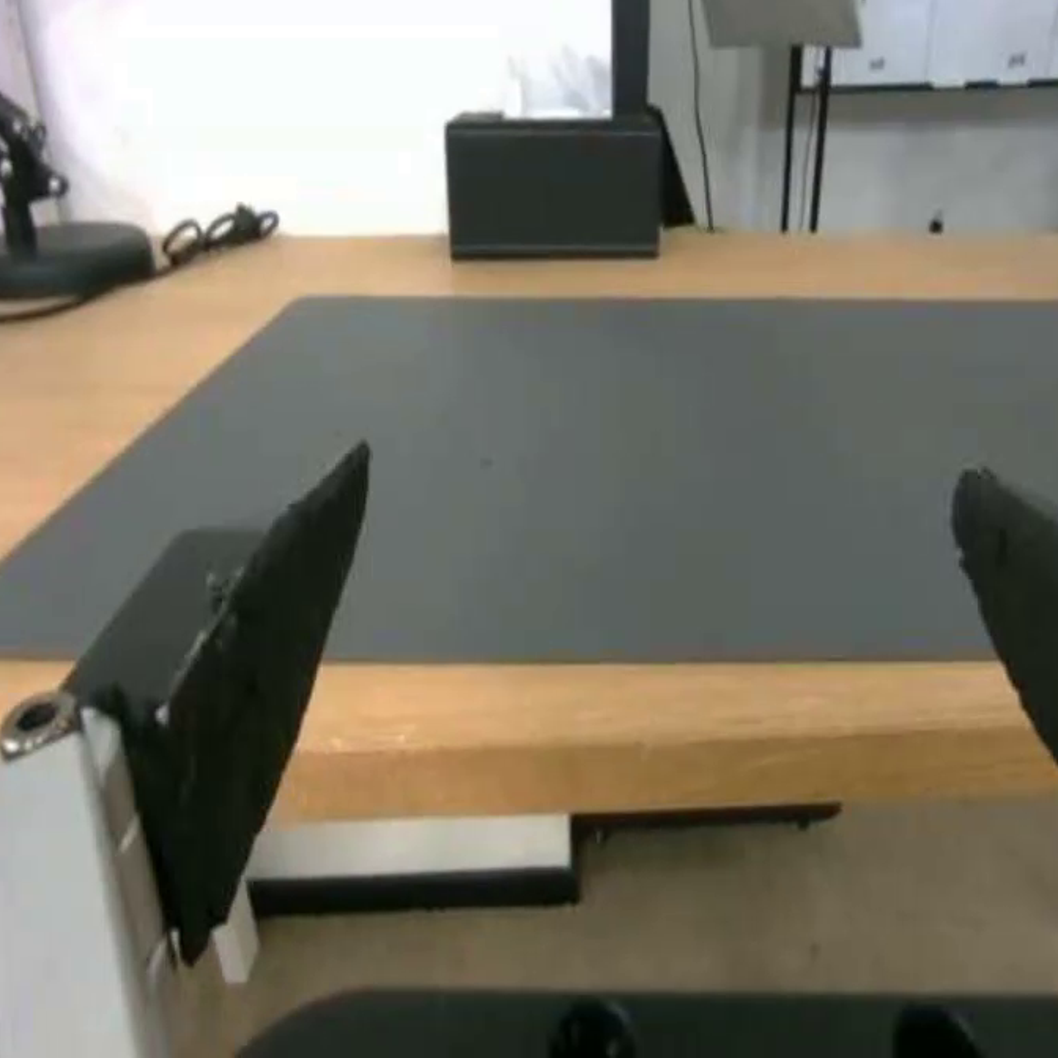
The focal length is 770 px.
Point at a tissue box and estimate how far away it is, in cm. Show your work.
Location: (539, 189)
Endpoints: (447, 186), (660, 186)
Apparent size = 660 − 447 = 213 px
Physical size ≈ 19.8 cm
Distance = focal length × physical size ÷ apparent size = 770 × 19.8 ÷ 213 = 71.6 cm
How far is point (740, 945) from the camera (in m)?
1.120
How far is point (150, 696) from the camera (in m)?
0.081
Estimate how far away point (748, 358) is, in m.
0.508
